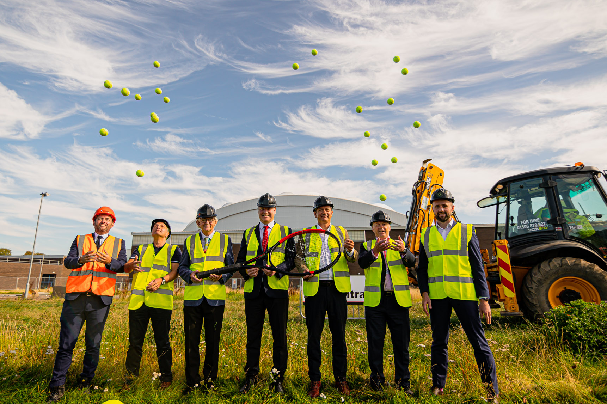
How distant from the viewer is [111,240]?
5.44m

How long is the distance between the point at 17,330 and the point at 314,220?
3530 cm

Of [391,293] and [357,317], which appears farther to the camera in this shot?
[357,317]

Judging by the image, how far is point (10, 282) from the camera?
36646 mm

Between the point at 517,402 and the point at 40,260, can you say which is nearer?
the point at 517,402

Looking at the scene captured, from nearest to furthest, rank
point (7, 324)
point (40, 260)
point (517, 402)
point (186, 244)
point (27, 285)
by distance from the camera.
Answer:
point (517, 402)
point (186, 244)
point (7, 324)
point (27, 285)
point (40, 260)

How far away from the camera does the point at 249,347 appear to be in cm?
503

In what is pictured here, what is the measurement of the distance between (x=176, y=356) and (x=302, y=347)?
2.22 metres

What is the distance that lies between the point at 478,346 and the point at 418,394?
0.96 meters

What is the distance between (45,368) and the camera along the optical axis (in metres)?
5.41

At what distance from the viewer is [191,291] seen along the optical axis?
516cm

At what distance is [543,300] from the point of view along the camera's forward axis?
7.45m

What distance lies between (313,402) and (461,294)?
89.5 inches

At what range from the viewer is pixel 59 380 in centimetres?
471

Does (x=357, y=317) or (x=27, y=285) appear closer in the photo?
(x=357, y=317)

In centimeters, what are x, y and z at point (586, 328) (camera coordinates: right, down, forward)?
(421, 189, 562)

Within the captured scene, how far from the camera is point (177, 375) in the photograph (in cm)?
542

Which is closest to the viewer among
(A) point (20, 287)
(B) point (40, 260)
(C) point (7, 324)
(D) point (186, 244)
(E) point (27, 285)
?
(D) point (186, 244)

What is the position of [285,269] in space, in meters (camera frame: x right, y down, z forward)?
(-0.25, 0.91, 4.99)

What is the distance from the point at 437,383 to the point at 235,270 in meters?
2.94

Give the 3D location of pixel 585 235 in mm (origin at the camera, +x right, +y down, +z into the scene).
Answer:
(5965, 718, 7971)

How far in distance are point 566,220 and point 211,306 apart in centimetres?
763

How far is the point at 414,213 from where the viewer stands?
33.8 feet
